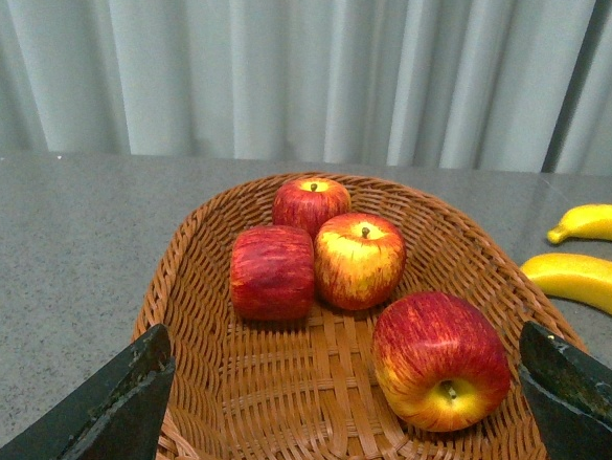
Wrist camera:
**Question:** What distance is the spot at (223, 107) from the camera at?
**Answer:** 25.7 in

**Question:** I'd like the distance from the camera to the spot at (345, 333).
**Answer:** 11.9 in

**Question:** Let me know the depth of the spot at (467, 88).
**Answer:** 23.8 in

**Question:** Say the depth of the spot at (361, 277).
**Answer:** 11.4 in

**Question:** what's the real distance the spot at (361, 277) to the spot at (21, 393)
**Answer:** 9.2 in

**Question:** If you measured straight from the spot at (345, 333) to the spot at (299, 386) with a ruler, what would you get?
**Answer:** 2.4 in

